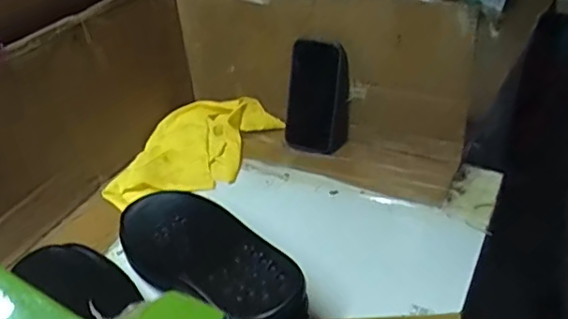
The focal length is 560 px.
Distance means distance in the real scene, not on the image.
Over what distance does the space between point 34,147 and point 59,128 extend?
0.160ft

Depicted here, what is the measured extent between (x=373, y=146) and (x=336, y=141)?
0.231 feet

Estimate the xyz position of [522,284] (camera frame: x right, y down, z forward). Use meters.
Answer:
(0.469, 0.246, 1.099)

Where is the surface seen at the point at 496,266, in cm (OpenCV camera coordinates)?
(42.7, 21.6, 112.4)

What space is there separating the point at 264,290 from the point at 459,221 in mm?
287

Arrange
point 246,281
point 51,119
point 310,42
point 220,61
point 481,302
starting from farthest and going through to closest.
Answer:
point 481,302 > point 220,61 > point 310,42 > point 51,119 > point 246,281

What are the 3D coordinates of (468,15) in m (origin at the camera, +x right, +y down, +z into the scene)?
(0.248, -0.194, 0.754)

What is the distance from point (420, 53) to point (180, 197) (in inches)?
16.39

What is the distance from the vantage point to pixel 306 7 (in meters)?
0.850

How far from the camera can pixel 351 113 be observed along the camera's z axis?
909 mm

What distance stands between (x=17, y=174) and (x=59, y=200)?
82mm

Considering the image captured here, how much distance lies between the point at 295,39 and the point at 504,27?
1091mm

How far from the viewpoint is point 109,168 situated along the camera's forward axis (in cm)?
87.4

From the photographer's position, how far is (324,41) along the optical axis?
33.57 inches

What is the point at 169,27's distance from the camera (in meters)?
0.970

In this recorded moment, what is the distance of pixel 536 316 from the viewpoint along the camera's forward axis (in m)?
1.117

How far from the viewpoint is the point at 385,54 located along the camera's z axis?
33.95 inches

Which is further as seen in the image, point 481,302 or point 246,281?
point 481,302

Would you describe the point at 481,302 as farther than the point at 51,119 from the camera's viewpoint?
Yes

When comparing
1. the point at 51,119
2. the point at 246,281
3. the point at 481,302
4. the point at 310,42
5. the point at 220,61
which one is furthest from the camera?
the point at 481,302

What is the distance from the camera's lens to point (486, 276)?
115.7cm

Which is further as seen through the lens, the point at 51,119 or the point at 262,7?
the point at 262,7

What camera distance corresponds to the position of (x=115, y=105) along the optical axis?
89.4cm
